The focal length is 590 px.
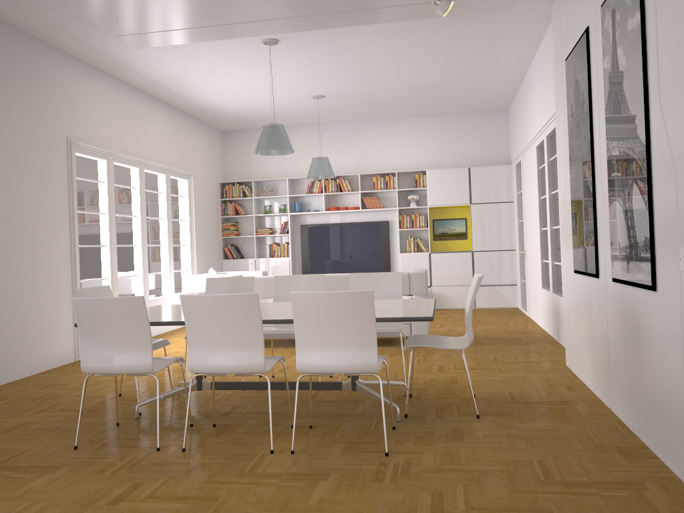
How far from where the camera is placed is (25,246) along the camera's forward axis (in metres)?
5.93

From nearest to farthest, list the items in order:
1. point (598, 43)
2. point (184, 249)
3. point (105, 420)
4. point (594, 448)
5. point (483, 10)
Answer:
point (594, 448) → point (598, 43) → point (105, 420) → point (483, 10) → point (184, 249)

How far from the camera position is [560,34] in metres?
5.12

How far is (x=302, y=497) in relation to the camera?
110 inches

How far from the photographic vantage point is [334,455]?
3328 millimetres

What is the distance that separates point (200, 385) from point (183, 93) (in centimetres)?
543

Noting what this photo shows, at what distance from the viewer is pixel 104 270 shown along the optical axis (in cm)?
739

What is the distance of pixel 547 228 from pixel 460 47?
2.45 meters

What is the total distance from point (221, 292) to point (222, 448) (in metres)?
2.18

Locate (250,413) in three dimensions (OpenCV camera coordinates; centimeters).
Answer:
(-66, 122, 426)

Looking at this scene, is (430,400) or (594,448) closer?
(594,448)

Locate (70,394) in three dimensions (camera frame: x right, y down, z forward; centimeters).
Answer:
(-232, 128, 506)

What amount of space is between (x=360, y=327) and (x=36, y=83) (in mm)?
4884

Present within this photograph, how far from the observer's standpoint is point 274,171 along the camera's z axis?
11349 mm

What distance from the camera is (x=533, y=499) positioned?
2663 mm

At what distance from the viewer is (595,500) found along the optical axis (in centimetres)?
263

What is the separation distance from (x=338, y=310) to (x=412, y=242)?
7408 millimetres

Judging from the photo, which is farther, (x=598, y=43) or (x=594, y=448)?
(x=598, y=43)

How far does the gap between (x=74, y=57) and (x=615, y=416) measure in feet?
21.7

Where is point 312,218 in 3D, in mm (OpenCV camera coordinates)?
(-546, -489, 11132)

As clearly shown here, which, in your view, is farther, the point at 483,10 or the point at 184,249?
the point at 184,249

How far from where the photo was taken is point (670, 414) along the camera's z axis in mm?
2919

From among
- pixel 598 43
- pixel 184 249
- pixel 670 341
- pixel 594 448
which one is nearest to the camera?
pixel 670 341
